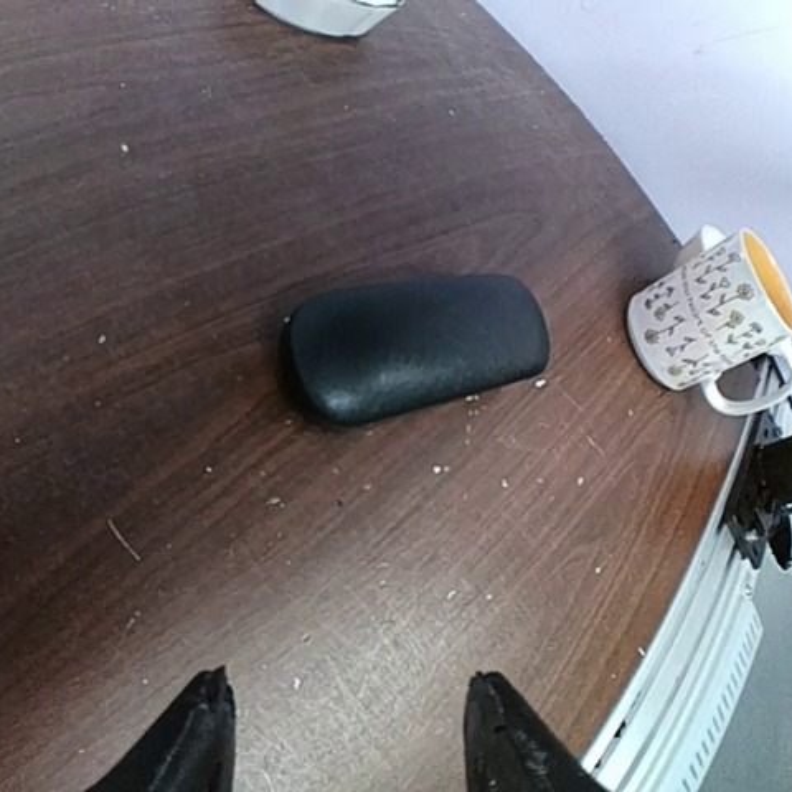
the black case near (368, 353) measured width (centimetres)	6.0
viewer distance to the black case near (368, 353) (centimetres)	23.5
